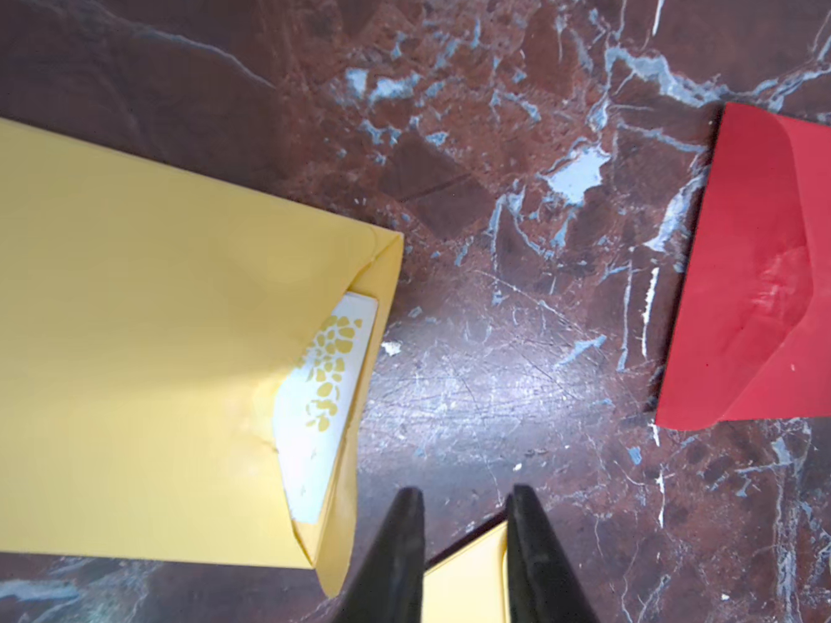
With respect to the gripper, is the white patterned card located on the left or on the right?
left
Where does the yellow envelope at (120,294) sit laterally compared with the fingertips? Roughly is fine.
9 centimetres left
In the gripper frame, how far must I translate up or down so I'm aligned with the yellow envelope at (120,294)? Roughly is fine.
3 centimetres up
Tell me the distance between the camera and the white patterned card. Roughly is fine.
~12 centimetres
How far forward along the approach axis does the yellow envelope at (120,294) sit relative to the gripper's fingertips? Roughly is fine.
~3 centimetres
